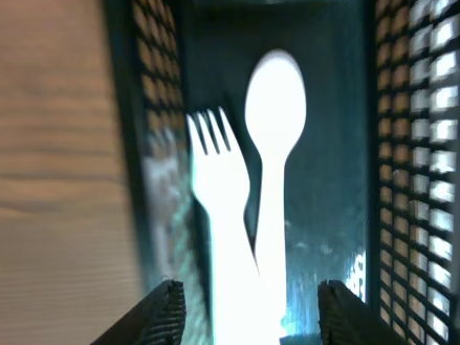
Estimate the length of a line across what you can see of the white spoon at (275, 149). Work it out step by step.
True size ≈ 16.2 cm
Opposite edges: (275, 50), (275, 319)
Size in pixels = 319 - 50 = 269 px
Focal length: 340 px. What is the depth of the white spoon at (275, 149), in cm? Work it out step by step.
Distance = focal length · true size / size in pixels = 340 · 16.2 / 269 = 20.5 cm
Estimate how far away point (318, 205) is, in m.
0.206
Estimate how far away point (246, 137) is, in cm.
19.5
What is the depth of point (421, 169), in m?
0.153
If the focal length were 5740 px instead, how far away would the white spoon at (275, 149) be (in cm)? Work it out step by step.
Distance = focal length · true size / size in pixels = 5740 · 16.2 / 269 = 345.7 cm
